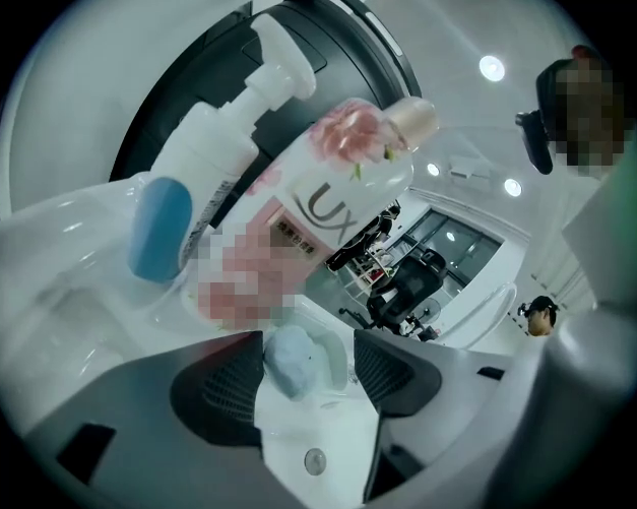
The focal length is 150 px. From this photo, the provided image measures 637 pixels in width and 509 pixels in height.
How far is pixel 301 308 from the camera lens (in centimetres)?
18.6

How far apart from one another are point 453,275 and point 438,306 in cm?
107.1

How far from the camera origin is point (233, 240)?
0.075m

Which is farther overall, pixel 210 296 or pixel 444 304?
pixel 444 304

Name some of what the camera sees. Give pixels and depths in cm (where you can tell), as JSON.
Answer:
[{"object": "pink bottle", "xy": [328, 199], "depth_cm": 6.7}, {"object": "soap dish", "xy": [340, 354], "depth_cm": 18.2}, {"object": "blue label", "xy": [164, 228]}]

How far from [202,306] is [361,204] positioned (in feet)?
0.388

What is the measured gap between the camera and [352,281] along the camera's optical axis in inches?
111.59

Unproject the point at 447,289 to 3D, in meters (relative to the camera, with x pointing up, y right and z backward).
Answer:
(-0.992, 3.730, -3.619)

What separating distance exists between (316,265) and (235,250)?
47 mm

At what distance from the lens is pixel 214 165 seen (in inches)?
2.39

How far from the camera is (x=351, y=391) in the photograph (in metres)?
0.174

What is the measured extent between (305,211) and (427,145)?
6.363 m

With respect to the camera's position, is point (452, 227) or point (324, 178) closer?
point (324, 178)

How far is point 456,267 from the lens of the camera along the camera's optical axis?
375.9 centimetres

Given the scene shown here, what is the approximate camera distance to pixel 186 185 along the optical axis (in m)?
0.056

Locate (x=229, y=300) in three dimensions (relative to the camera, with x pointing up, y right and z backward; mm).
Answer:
(-29, -57, -87)

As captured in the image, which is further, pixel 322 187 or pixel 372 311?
pixel 372 311

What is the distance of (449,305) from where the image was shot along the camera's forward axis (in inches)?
129.85
